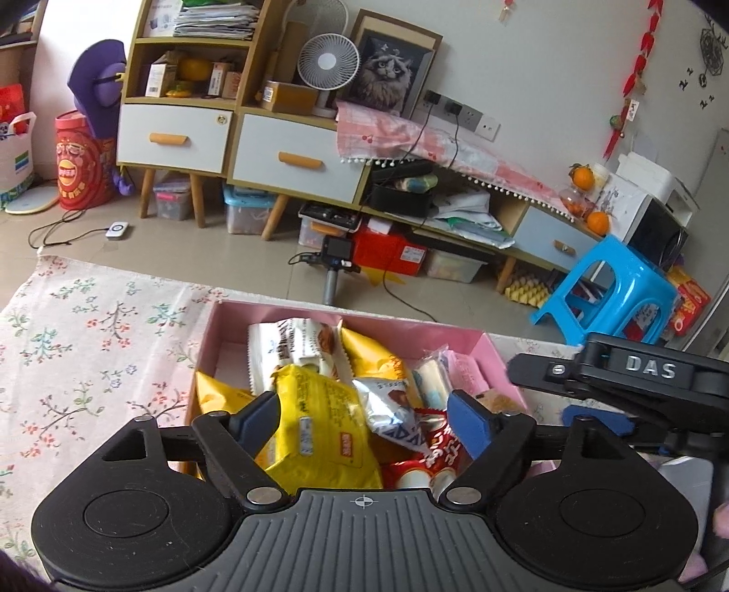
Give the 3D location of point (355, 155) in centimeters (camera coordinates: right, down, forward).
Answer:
(-2.8, -42.8, 84.5)

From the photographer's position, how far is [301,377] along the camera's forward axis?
19.1 cm

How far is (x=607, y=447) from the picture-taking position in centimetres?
7.3

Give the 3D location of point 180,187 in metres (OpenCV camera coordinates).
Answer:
(-0.570, -0.392, 0.883)

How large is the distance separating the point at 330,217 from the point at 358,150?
22.1 cm

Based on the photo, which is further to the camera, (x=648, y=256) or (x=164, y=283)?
(x=648, y=256)

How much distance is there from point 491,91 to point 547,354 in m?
1.030

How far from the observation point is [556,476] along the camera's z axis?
0.060 metres

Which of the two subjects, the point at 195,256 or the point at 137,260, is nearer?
the point at 137,260

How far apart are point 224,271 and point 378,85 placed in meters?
0.761

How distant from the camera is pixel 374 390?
19.6 cm

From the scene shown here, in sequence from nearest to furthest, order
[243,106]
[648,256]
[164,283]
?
[164,283]
[243,106]
[648,256]

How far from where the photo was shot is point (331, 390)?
0.193 m

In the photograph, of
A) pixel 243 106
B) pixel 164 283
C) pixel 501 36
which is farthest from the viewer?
pixel 501 36

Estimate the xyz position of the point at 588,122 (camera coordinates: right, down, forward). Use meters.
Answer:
(0.916, -0.791, 1.011)

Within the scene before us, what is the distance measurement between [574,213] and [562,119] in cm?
38.8

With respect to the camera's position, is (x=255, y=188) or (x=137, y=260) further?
(x=255, y=188)

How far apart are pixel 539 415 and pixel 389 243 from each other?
31.21 inches

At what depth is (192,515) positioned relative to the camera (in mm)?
50

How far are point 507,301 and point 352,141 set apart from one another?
2.671ft

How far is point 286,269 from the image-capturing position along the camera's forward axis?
934mm

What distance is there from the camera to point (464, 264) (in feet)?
3.759

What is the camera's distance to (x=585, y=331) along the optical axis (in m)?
0.912
